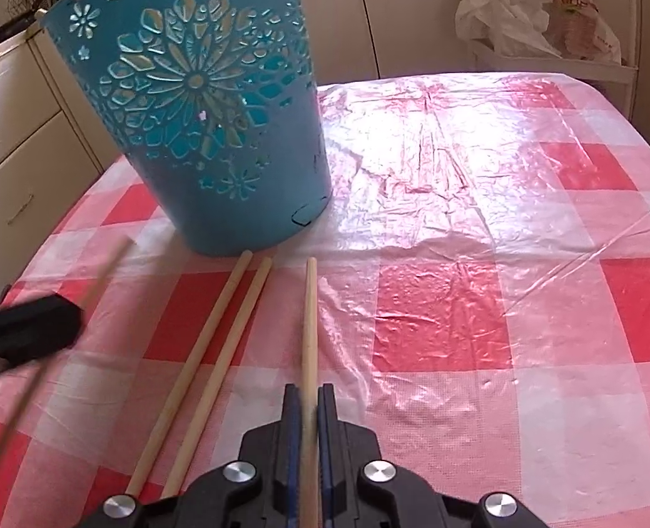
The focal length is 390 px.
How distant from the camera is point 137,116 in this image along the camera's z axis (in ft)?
0.462

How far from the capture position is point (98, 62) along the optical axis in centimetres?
12.0

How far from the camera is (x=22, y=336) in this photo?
93 mm

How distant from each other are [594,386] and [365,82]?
333 mm

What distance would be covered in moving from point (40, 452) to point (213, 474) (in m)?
0.140

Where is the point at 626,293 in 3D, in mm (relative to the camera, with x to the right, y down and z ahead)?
(136, 9, 134)

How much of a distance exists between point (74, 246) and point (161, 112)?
0.608ft

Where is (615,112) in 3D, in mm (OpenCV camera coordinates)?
(246, -136, 240)

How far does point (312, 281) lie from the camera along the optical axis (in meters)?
0.178

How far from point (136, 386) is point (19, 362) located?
7.2 cm

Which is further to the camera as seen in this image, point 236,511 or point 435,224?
point 435,224

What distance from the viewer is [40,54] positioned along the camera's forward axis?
947 millimetres

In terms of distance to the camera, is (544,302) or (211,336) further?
(211,336)

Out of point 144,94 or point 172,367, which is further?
point 172,367

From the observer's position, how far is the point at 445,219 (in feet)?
0.625

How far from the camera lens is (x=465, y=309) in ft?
0.493

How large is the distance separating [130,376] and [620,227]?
261 mm

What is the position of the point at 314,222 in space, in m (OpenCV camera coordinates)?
(-0.006, -0.023, 0.213)

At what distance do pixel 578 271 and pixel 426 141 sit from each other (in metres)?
0.142

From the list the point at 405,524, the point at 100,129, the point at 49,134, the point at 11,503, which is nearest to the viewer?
the point at 405,524

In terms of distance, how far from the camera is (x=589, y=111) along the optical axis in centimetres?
24.6

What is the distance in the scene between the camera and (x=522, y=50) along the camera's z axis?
23.51 inches

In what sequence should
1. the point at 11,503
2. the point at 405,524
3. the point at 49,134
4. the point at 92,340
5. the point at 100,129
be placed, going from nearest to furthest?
the point at 405,524, the point at 11,503, the point at 92,340, the point at 49,134, the point at 100,129
